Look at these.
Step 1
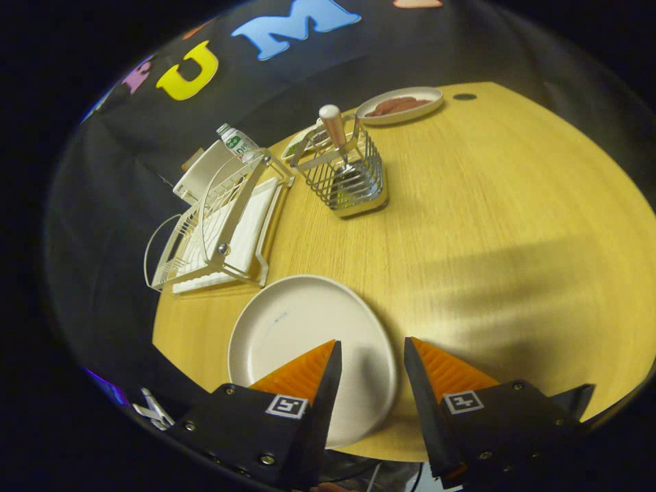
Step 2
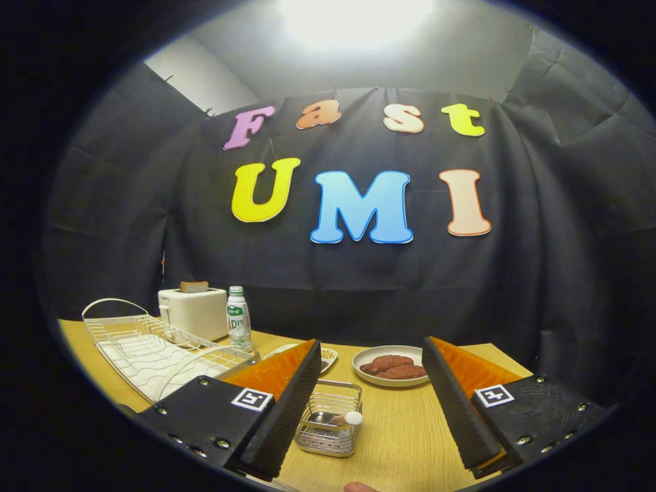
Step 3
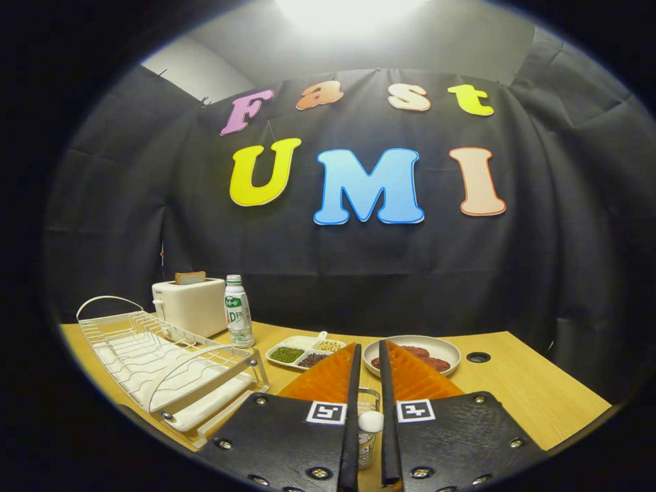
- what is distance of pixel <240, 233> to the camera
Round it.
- 80 centimetres
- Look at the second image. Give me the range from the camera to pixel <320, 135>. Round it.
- 88 centimetres
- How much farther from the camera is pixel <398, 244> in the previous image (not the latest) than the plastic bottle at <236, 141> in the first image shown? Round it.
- 25 centimetres
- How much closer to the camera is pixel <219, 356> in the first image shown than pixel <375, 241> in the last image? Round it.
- 41 centimetres
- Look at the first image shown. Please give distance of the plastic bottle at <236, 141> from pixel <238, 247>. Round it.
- 32 centimetres
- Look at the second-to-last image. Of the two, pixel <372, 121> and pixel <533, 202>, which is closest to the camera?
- pixel <533, 202>
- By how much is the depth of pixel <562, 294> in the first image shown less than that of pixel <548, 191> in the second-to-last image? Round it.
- 40 centimetres
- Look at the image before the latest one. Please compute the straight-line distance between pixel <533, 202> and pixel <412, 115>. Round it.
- 69 centimetres
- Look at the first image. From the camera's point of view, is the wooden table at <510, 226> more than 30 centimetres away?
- no
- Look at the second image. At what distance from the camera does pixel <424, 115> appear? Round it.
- 80 centimetres
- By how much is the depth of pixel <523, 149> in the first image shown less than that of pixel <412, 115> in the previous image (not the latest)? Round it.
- 63 centimetres
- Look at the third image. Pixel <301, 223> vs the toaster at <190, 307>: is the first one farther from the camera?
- yes
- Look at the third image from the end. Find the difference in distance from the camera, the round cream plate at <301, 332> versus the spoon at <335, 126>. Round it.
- 7 centimetres
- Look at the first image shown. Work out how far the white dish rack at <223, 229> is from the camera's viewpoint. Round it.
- 28 centimetres
